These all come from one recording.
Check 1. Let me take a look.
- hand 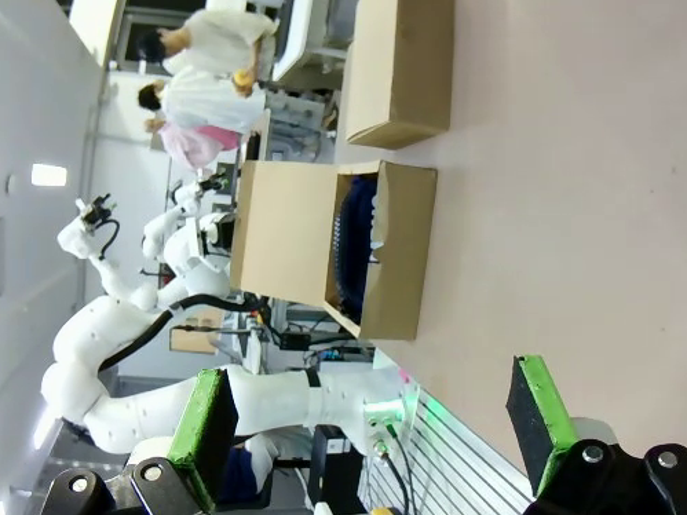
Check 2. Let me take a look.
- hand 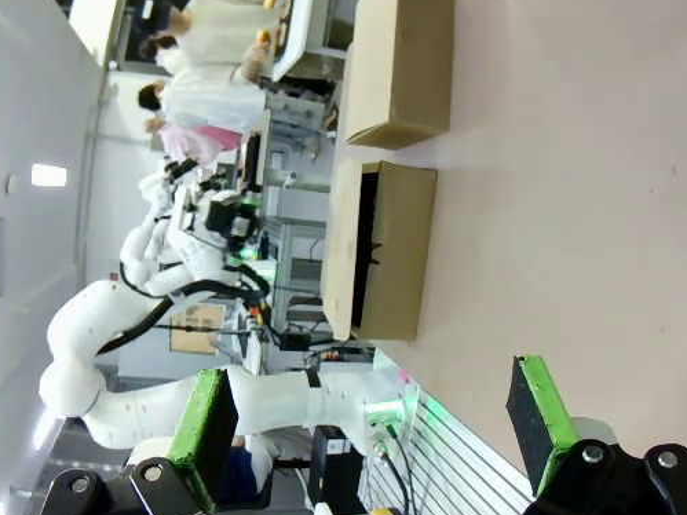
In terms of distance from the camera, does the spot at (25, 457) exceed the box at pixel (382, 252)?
yes
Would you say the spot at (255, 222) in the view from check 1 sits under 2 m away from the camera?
yes
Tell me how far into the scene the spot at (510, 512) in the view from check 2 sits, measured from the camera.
About 0.64 m.
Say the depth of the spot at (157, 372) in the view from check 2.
Maybe 5.12 m.
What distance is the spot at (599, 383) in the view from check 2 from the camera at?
About 0.37 m from the camera.
